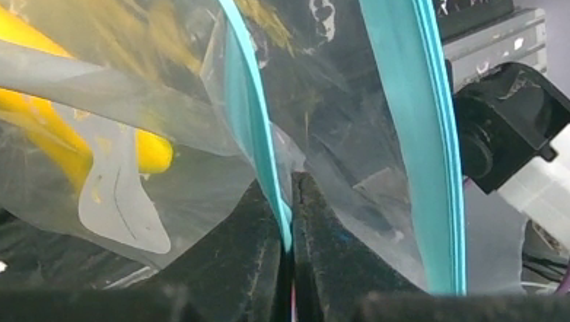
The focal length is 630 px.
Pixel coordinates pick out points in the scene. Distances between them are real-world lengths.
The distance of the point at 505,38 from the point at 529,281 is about 31.4cm.
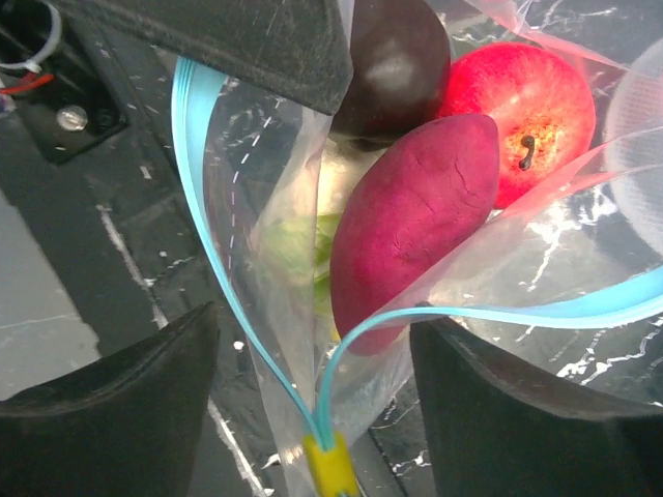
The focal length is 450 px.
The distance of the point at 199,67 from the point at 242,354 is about 27.6cm.
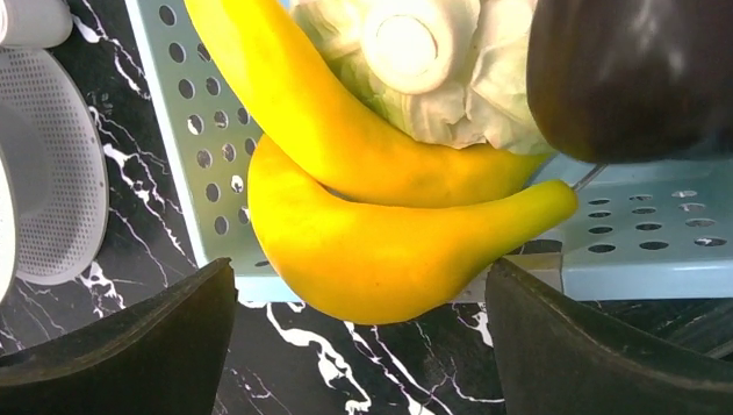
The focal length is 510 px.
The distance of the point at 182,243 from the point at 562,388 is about 28.6cm.
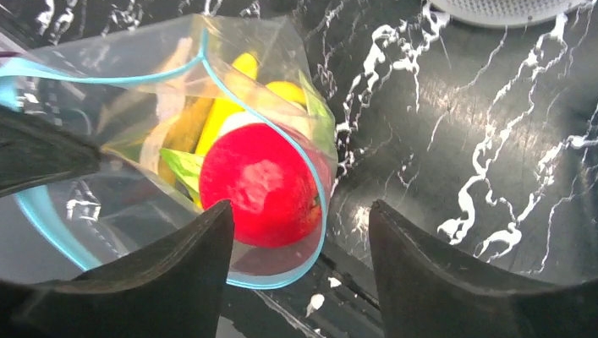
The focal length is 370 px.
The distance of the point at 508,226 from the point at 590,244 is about 6.3cm.
